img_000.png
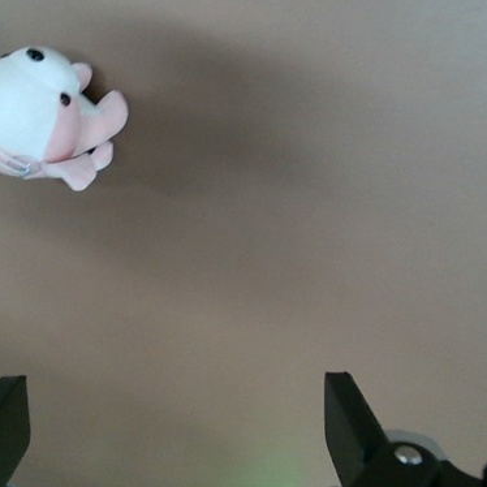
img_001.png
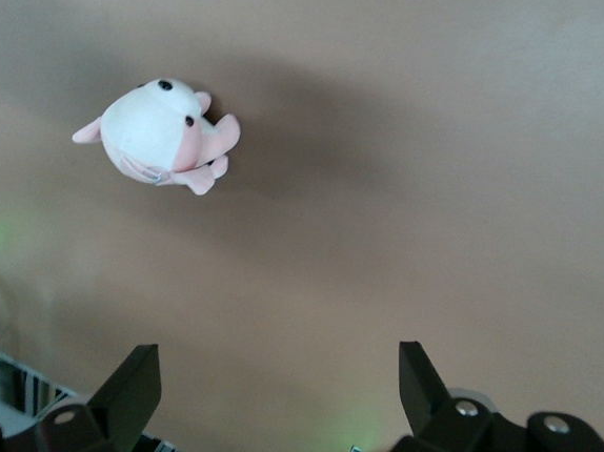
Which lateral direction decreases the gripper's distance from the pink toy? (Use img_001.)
Left

